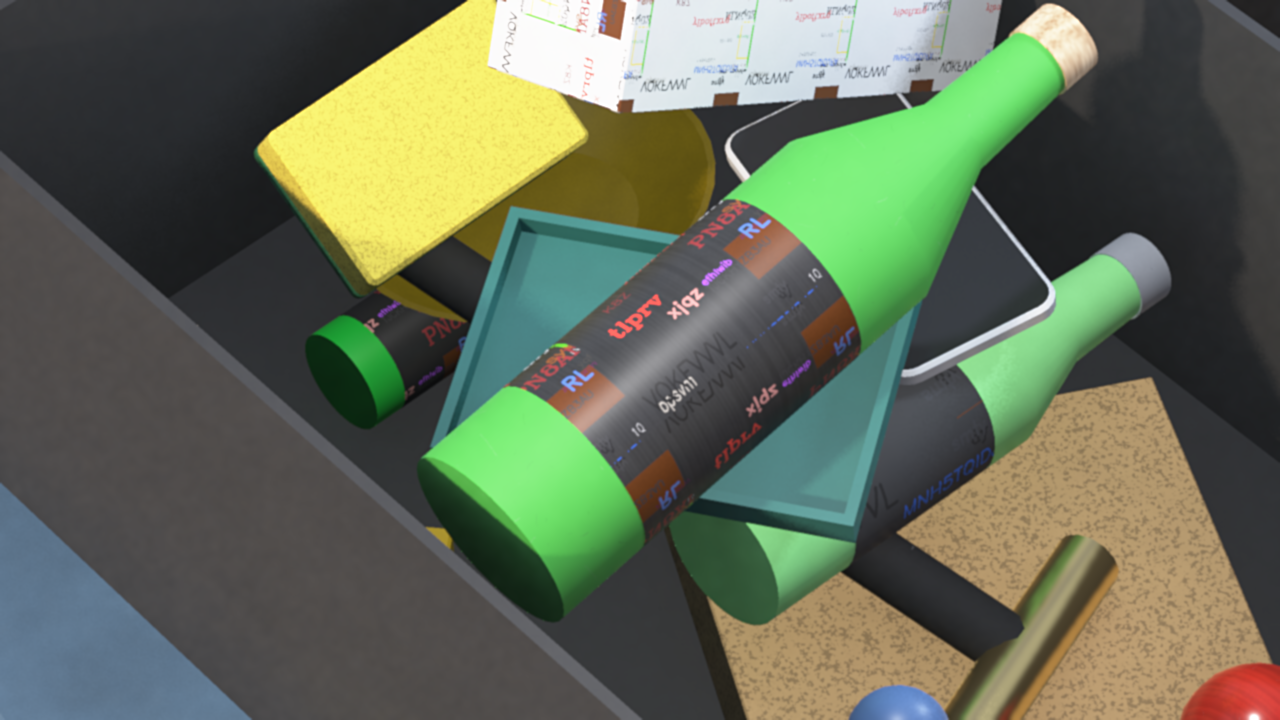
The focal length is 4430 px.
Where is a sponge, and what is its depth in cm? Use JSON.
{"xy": [415, 149], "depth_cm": 169.4}
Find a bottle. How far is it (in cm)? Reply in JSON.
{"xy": [728, 331], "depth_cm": 157.1}
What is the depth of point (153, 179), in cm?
182.2
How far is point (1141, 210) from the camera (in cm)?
180.8
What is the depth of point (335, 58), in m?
1.864
